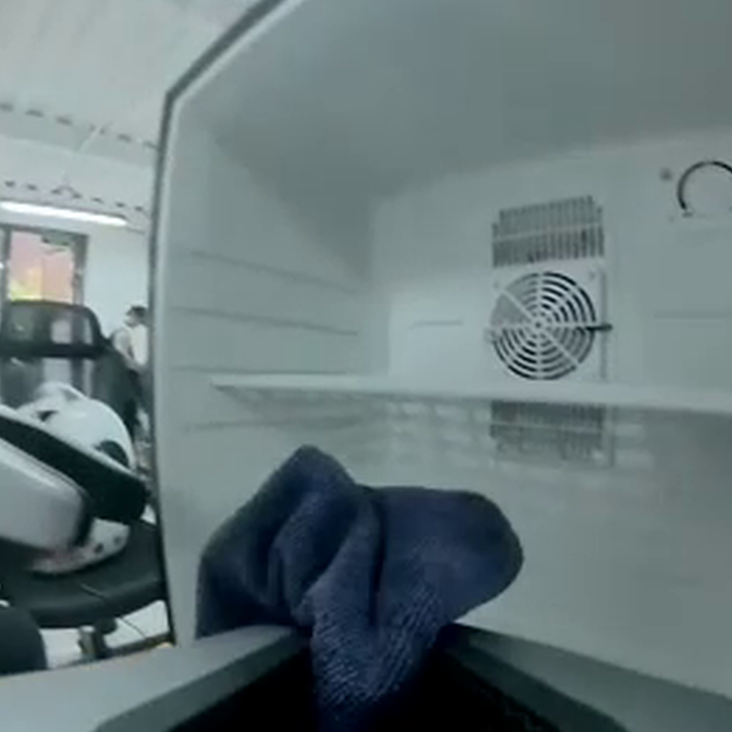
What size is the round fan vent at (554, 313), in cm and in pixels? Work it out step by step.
Real size ≈ 8.3 cm
Edge pixels: (504, 364), (583, 285)
Apparent size = √((583 − 504)² + (364 − 285)²) = 112 px
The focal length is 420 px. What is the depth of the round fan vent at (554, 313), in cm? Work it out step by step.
Distance from the camera = focal length × real size / apparent size = 420 × 8.3 / 112 = 31.1 cm
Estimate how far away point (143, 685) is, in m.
0.062
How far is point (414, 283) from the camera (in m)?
0.379
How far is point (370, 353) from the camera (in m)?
0.406
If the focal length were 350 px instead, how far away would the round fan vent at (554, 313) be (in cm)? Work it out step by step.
Distance from the camera = focal length × real size / apparent size = 350 × 8.3 / 112 = 25.9 cm
